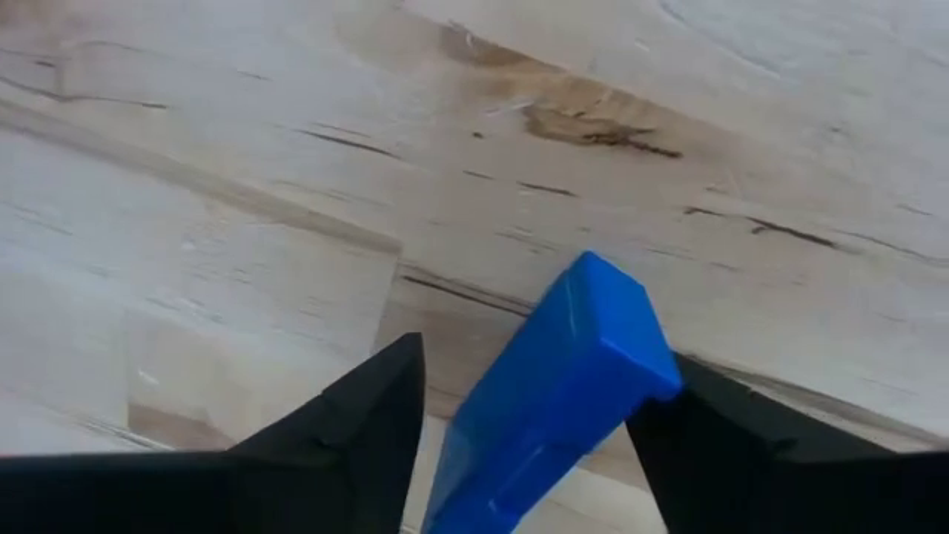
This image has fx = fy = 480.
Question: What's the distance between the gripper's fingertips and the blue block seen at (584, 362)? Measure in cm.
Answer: Approximately 3.6 centimetres.

